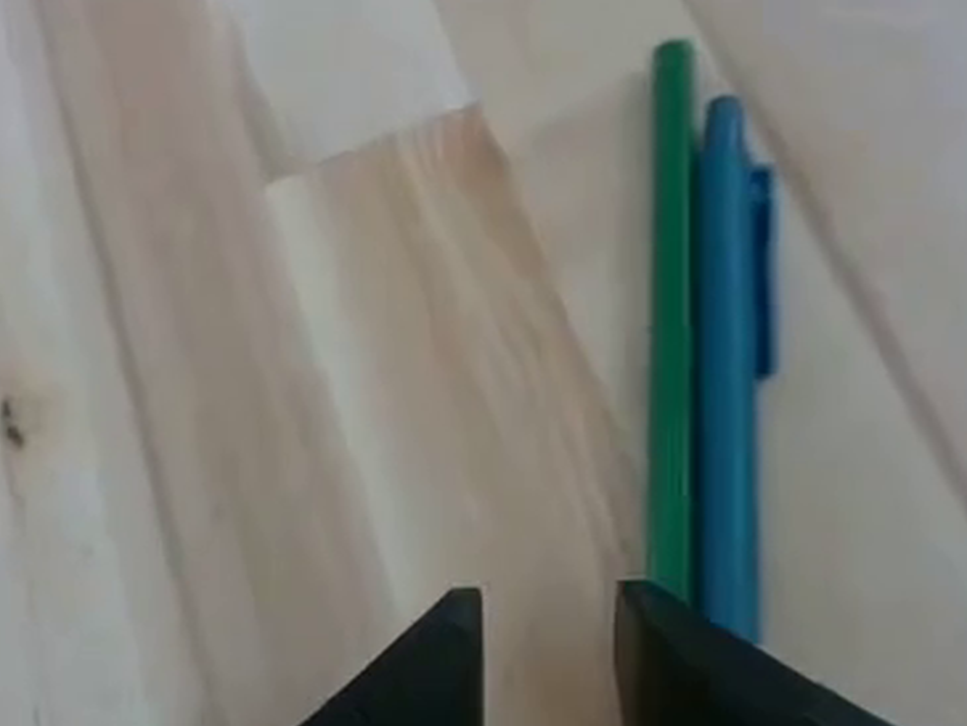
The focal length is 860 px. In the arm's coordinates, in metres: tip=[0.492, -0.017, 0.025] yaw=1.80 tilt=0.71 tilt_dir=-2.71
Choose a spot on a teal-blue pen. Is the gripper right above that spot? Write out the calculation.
Teal-blue pen: at (735, 186)
Where the gripper would land: (557, 649)
Error right in the image ≈ 0.033 m
Error up in the image ≈ 0.074 m
Image right, in the arm's axes = (cos(yaw), sin(yaw)) = (cos(1.80), sin(1.80)) = (-0.227, 0.974)
Image up, in the arm's axes = (-sin(yaw), cos(yaw)) = (-0.974, -0.227)
Move = error right * image right + error up * image up = 0.033 * (-0.227, 0.974) + 0.074 * (-0.974, -0.227) = (-0.080, 0.015) m
Target = tip + move = (0.492, -0.017) + (-0.080, 0.015) = (0.412, -0.002) m
Length of the move = sqrt((-0.080)^2 + 0.015^2) = 0.081 m
Lined up (within 0.02 m)? 0.081 >= 0.02, so no
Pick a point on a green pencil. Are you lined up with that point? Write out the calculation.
Green pencil: at (671, 557)
Where the gripper would land: (557, 649)
Error right in the image ≈ 0.017 m
Error up in the image ≈ 0.012 m
Image right, in the arm's axes = (cos(yaw), sin(yaw)) = (cos(1.80), sin(1.80)) = (-0.227, 0.974)
Image up, in the arm's axes = (-sin(yaw), cos(yaw)) = (-0.974, -0.227)
Move = error right * image right + error up * image up = 0.017 * (-0.227, 0.974) + 0.012 * (-0.974, -0.227) = (-0.016, 0.014) m
Target = tip + move = (0.492, -0.017) + (-0.016, 0.014) = (0.476, -0.003) m
Length of the move = sqrt((-0.016)^2 + 0.014^2) = 0.021 m
Lined up (within 0.02 m)? 0.021 >= 0.02, so no
